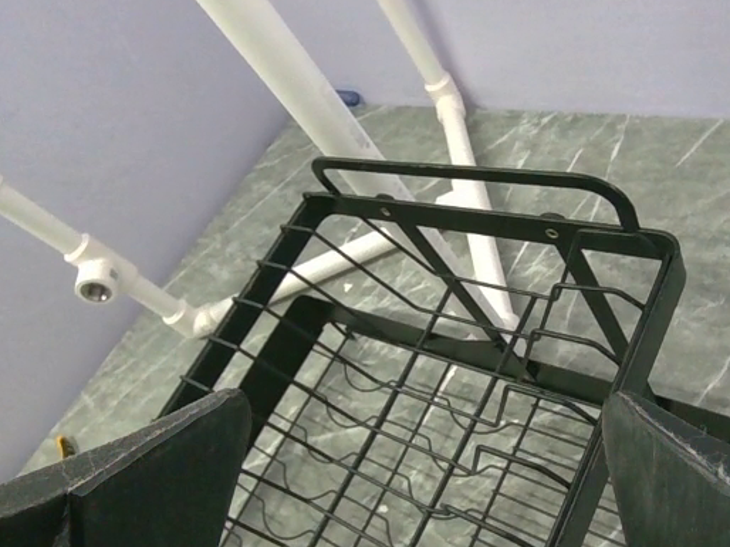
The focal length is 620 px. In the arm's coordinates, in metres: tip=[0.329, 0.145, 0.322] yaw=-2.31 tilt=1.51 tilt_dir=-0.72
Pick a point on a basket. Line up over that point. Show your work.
Basket: pixel (398, 526)
Where the gripper would land: (565, 539)
Offset right in the picture: about -0.187 m
Offset up in the picture: about 0.091 m
Picture right, in the arm's axes = (cos(yaw), sin(yaw)) = (cos(-2.31), sin(-2.31)) = (-0.674, -0.739)
Picture up, in the arm's axes = (-sin(yaw), cos(yaw)) = (0.739, -0.674)
Move = offset right * picture right + offset up * picture up = -0.187 * (-0.674, -0.739) + 0.091 * (0.739, -0.674) = (0.193, 0.077) m
Goal = tip + move = (0.329, 0.145) + (0.193, 0.077) = (0.522, 0.222) m
Length of the move = sqrt(0.193^2 + 0.077^2) = 0.208 m
Lined up before moving (within 0.02 m)? 0.208 >= 0.02, so no
